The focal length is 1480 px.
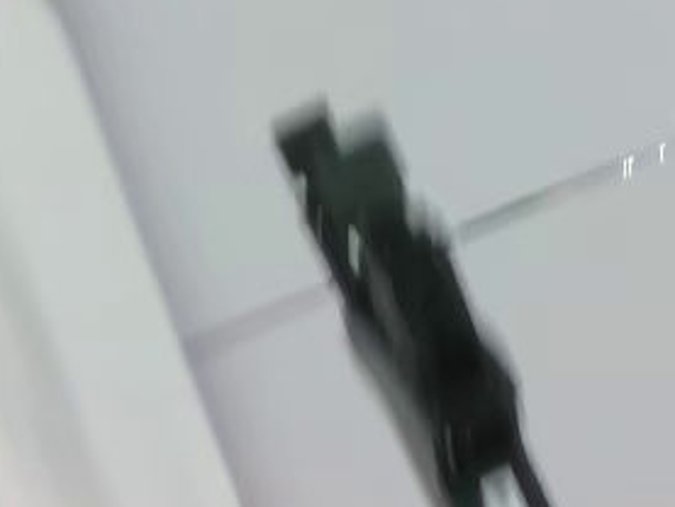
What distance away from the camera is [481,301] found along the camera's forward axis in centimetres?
72.6

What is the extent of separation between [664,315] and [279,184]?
0.635 feet

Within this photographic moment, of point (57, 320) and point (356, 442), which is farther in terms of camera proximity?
point (356, 442)

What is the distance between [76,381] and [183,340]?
178mm

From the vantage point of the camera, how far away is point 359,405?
73.7 centimetres

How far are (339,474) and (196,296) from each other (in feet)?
0.370

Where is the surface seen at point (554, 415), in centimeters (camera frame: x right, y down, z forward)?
(10.2, 7.6, 72.1)

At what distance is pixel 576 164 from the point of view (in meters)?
0.721

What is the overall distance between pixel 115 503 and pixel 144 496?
3.5cm

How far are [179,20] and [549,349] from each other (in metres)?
0.249

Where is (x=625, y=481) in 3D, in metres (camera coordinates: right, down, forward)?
(0.133, 0.105, 0.717)

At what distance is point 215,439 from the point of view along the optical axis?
741mm

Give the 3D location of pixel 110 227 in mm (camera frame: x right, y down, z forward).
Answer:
(-108, -12, 703)

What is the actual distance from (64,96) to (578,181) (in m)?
0.251

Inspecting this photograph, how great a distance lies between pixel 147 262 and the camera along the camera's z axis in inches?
29.39

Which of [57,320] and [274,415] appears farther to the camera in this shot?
[274,415]

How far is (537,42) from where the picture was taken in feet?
2.382

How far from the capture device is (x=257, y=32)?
75.2 centimetres

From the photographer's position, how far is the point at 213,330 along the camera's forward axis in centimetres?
74.8

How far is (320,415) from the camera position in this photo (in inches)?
29.16
